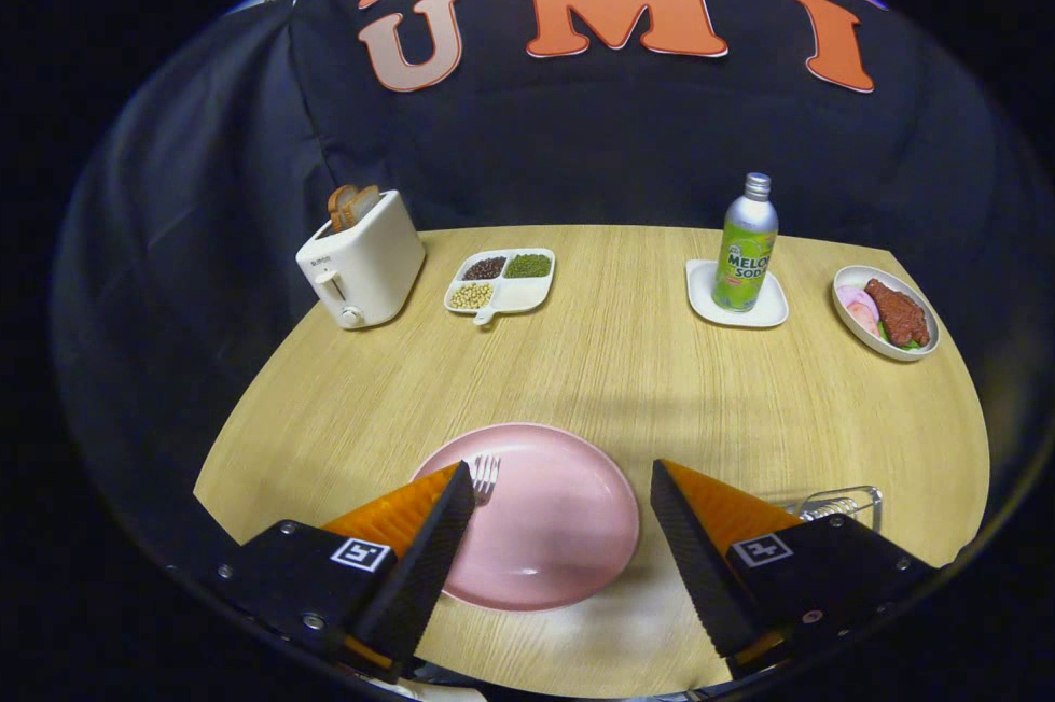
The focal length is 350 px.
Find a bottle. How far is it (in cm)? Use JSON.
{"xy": [745, 246], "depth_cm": 33.5}
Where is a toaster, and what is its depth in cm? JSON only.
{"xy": [360, 262], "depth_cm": 40.6}
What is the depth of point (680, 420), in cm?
31.4
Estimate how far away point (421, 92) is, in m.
0.549
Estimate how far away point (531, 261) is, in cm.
53.1
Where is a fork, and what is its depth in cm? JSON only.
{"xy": [484, 472], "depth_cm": 28.9}
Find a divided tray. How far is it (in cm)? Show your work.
Location: (500, 281)
Opposite edges: (445, 300), (555, 266)
Apparent size = sqrt((555 - 445)**2 + (300 - 266)**2) = 115 px
True size ~ 17.0 cm
Distance from the camera = focal length * true size / apparent size = 350 * 17.0 / 115 = 51.7 cm
